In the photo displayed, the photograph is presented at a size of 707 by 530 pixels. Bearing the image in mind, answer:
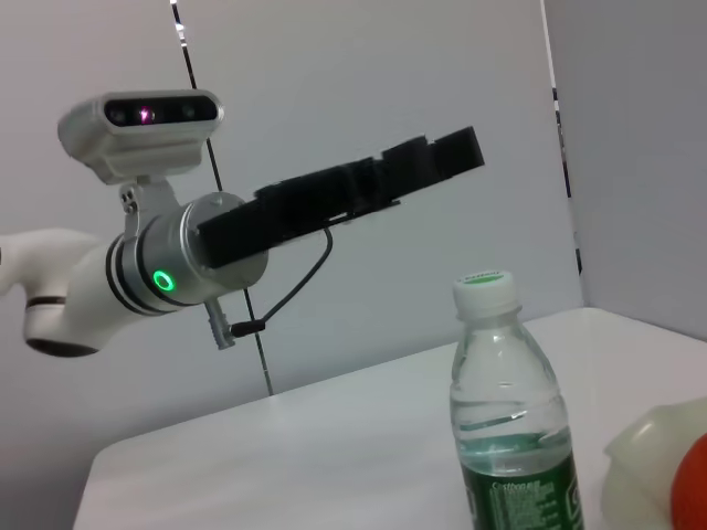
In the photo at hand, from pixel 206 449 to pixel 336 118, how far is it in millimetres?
372

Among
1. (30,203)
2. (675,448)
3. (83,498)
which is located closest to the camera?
(675,448)

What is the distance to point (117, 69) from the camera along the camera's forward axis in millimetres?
683

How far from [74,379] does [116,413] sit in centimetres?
5.7

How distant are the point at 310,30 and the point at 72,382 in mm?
449

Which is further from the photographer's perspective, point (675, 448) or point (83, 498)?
point (83, 498)

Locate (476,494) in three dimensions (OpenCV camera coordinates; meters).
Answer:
(0.060, 0.118, 0.349)

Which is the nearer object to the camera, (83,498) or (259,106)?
(83,498)

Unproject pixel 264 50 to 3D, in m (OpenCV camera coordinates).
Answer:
(-0.102, -0.228, 0.711)

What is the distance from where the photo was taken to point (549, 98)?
785mm

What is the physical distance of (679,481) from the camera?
1.211 feet

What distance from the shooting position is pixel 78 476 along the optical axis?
72.6cm

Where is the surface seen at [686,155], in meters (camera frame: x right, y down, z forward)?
(0.299, -0.102, 0.620)

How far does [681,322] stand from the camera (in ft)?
2.236

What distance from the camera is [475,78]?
76.3 centimetres

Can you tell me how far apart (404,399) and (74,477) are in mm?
368

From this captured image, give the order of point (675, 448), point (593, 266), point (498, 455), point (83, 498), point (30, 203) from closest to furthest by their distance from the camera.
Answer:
1. point (498, 455)
2. point (675, 448)
3. point (83, 498)
4. point (30, 203)
5. point (593, 266)

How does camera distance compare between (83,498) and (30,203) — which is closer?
(83,498)

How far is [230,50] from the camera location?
2.308 feet

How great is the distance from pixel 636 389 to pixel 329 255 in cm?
34.9

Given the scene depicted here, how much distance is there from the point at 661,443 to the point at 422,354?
0.385 meters

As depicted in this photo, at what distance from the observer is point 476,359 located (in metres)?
0.341

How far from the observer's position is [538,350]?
34.8 centimetres
